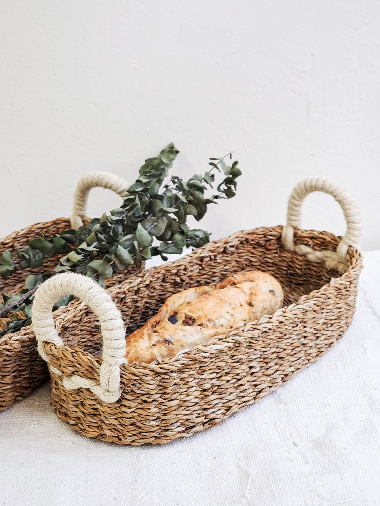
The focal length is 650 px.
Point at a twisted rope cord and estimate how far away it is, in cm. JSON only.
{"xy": [106, 326], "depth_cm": 60.1}
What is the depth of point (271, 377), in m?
0.71
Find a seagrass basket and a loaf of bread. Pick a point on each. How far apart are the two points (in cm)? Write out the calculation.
Seagrass basket: at (209, 366), depth: about 64.5 cm
Loaf of bread: at (205, 315), depth: about 72.3 cm
Difference in the image plane: about 4.3 cm
Depth difference = 72.3 - 64.5 = 7.8 cm
Distance = sqrt(difference in the image plane^2 + depth difference^2) = sqrt(4.3^2 + 7.8^2) = 8.9 cm
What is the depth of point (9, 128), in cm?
91.4
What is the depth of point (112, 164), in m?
0.96
